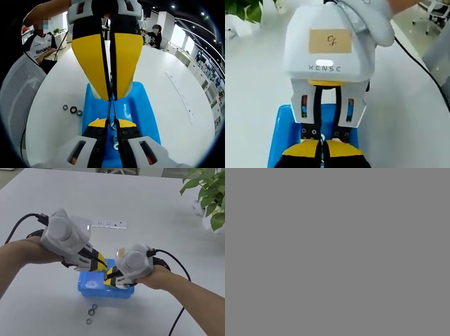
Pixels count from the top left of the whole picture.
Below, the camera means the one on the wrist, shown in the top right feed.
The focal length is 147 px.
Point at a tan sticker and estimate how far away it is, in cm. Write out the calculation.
Pixel: (330, 41)
Opposite edges: (309, 41), (351, 41)
Size in pixels = 351 − 309 = 42 px
Real size ≈ 2.6 cm
Depth = focal length × real size / size in pixels = 147 × 2.6 / 42 = 9.1 cm
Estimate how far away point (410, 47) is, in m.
0.387
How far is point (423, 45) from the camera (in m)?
1.557
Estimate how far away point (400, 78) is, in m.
0.310
